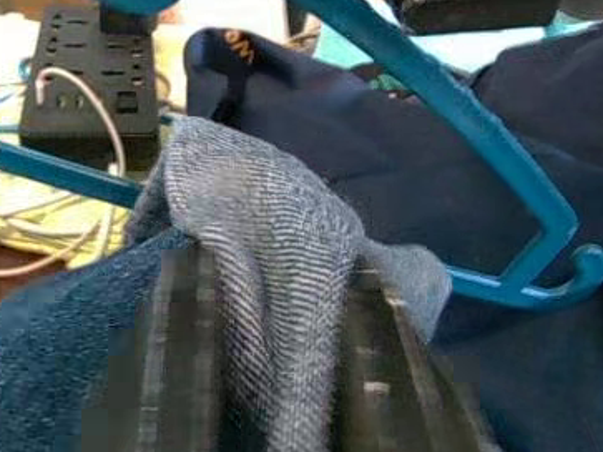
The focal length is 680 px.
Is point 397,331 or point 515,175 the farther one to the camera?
point 515,175

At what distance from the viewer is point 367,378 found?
7.5cm

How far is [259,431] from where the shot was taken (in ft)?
0.26

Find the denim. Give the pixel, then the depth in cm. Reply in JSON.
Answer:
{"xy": [258, 238], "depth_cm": 9.6}

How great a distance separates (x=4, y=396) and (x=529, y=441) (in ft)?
0.57

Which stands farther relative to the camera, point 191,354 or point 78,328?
point 78,328

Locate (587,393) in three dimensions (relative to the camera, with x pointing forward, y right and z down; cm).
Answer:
(21.8, 8.4, 4.9)

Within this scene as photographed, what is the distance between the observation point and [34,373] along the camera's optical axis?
3.96 inches

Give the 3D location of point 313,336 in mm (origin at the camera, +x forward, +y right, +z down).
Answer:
(83, 1, 13)

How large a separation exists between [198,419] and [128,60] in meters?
0.47

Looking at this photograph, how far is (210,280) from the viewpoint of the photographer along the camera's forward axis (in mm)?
86

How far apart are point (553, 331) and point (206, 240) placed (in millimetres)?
166

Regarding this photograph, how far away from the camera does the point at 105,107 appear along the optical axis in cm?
44.5

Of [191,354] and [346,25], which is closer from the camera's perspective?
[191,354]

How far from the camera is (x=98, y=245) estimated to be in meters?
0.42

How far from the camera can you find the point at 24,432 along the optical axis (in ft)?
0.32

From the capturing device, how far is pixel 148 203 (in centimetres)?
12.8

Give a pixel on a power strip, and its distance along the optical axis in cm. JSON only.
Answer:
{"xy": [75, 65], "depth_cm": 48.6}

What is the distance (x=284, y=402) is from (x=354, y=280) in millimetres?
20
